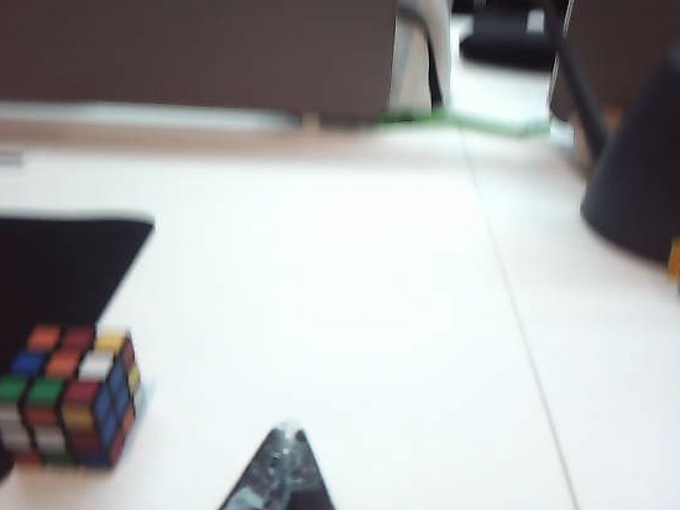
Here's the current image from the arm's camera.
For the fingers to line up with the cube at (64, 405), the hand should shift 14 cm left.
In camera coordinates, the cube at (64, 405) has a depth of 29 cm.
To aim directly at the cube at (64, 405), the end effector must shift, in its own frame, down.
